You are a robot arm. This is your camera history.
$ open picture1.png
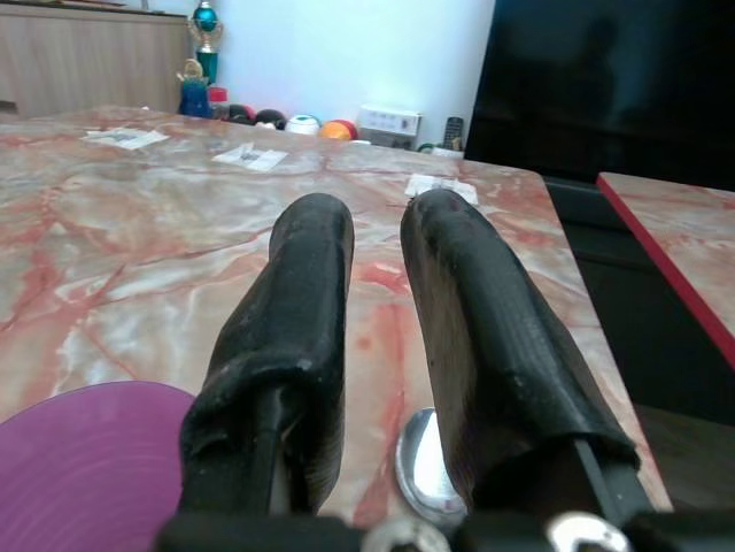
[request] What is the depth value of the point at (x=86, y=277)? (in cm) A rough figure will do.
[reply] 34 cm
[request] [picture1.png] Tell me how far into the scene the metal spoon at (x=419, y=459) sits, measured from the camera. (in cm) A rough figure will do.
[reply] 23 cm
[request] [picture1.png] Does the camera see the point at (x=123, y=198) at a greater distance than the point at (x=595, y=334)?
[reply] yes
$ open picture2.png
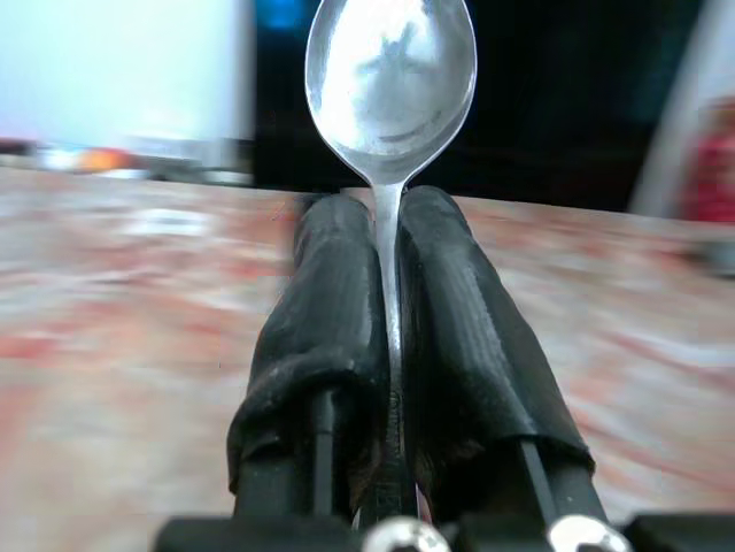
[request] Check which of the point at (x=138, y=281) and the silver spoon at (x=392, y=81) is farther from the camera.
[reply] the point at (x=138, y=281)
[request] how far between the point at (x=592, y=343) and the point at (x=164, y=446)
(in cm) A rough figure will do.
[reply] 36 cm
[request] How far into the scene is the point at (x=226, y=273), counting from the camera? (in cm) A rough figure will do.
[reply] 47 cm
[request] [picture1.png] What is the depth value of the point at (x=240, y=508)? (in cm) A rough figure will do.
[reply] 6 cm
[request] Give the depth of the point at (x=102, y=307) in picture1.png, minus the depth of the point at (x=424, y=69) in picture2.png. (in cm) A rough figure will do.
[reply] 20 cm
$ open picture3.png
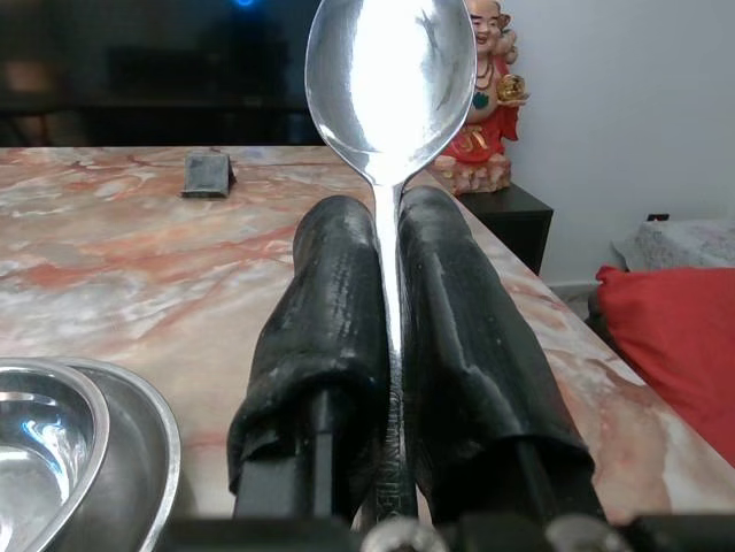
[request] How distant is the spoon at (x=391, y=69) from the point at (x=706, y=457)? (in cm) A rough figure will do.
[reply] 26 cm
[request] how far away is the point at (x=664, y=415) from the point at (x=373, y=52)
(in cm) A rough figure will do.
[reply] 27 cm
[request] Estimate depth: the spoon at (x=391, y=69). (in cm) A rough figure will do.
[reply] 11 cm
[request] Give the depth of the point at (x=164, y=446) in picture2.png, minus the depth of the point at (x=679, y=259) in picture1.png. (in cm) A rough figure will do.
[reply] -22 cm
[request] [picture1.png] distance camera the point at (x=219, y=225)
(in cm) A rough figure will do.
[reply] 44 cm
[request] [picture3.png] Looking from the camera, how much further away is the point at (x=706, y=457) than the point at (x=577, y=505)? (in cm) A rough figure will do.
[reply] 18 cm
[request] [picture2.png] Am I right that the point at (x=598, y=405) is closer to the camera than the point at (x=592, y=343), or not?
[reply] yes
